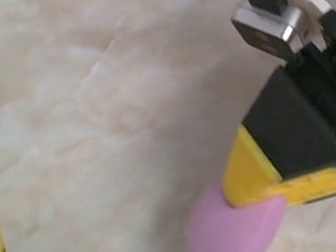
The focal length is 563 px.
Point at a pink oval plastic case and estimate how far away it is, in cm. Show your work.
Location: (230, 234)
Opposite edges: (195, 209), (267, 245)
Size in pixels = √((267 - 195)² + (245 - 209)²) = 80 px
True size ≈ 4.2 cm
Depth = focal length · true size / size in pixels = 563 · 4.2 / 80 = 29.6 cm
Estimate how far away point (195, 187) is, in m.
0.350
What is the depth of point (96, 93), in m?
0.388
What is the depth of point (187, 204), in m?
0.340
